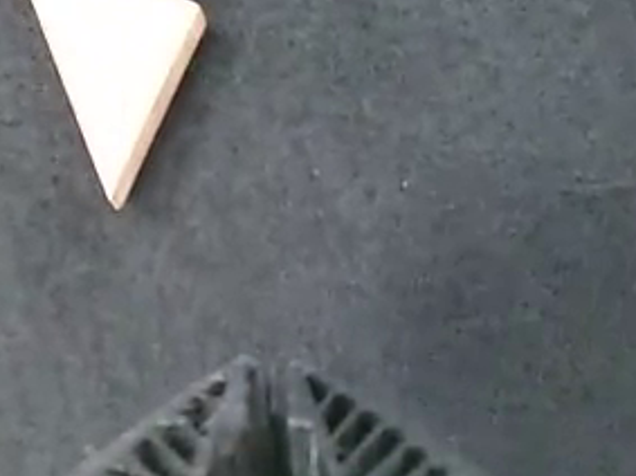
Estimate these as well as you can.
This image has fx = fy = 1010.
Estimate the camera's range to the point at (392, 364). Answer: 0.161 m
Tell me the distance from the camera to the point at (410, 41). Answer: 0.170 m
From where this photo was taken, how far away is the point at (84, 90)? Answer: 0.166 m
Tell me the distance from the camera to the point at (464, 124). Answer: 0.166 m
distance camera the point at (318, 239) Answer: 0.166 m
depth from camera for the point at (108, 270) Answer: 0.169 m
